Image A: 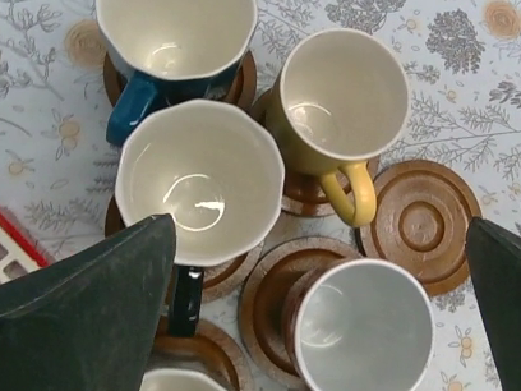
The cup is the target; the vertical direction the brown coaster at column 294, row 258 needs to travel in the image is up.
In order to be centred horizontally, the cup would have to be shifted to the left.
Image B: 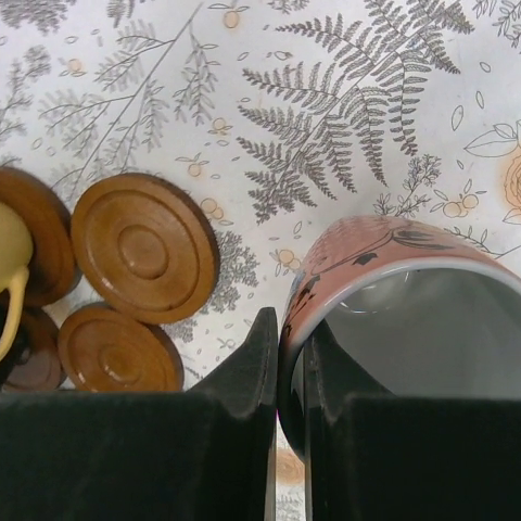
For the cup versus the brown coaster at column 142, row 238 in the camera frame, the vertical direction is down.
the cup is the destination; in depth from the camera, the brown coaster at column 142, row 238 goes closer
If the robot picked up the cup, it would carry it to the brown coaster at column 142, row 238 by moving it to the left in the frame.
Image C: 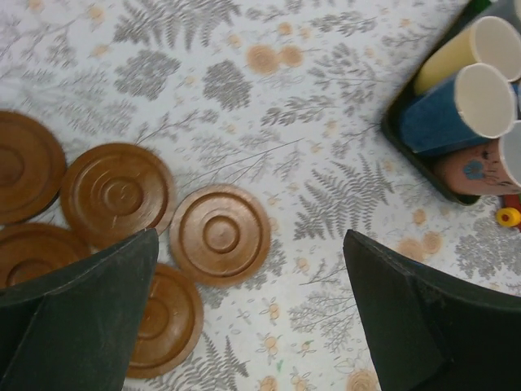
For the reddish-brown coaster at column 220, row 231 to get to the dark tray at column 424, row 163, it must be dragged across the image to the right.
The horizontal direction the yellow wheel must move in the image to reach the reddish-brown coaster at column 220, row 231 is left.
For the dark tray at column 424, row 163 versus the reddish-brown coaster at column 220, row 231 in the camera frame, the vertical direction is up.
